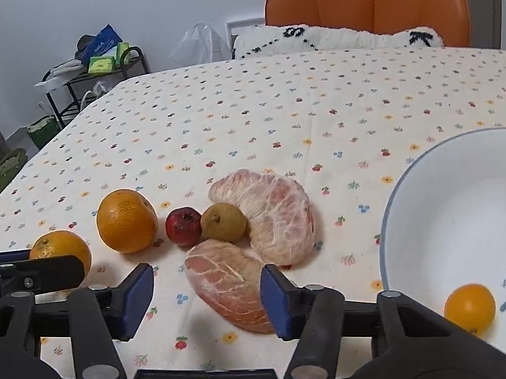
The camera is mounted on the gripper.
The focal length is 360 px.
1. If a wiper moved rightward across the whole photo, which would it pass later, the brownish-green fruit at pixel (x=223, y=221) or the small orange fruit at pixel (x=128, y=221)?
the brownish-green fruit
2. Drawing a vertical divider line midway between the brownish-green fruit at pixel (x=223, y=221) and the small orange fruit at pixel (x=128, y=221), which side of it is the brownish-green fruit at pixel (x=223, y=221) on, right or left?
right
